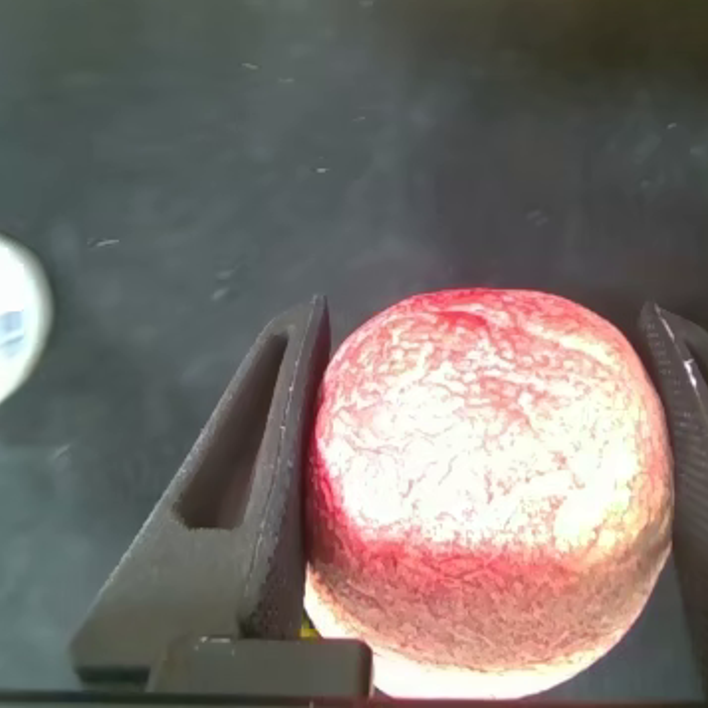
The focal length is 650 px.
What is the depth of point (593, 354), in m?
0.094
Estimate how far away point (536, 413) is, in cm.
8.6
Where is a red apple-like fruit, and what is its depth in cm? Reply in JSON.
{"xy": [486, 506], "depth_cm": 8.0}
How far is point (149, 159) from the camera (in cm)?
14.5
